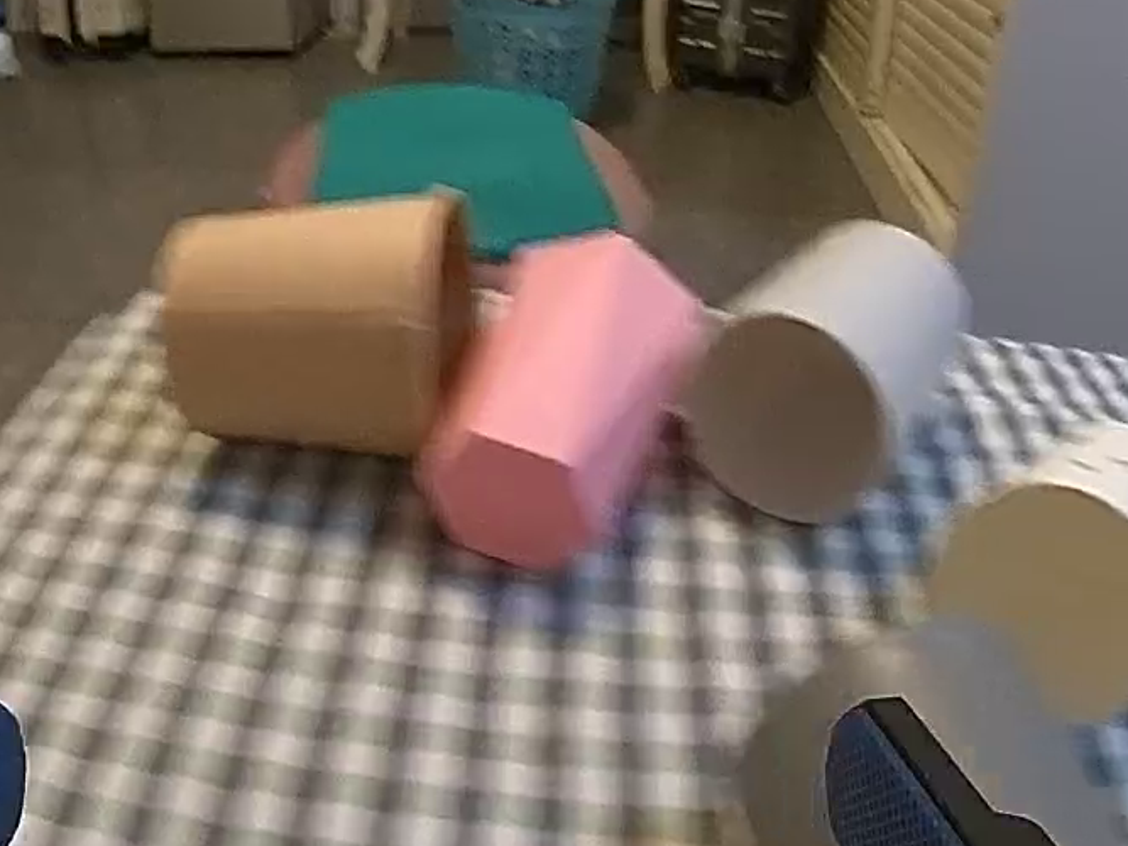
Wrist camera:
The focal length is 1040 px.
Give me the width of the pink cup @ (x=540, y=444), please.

Approximately 58 mm.

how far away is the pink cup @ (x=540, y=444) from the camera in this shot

Approximately 271 mm.

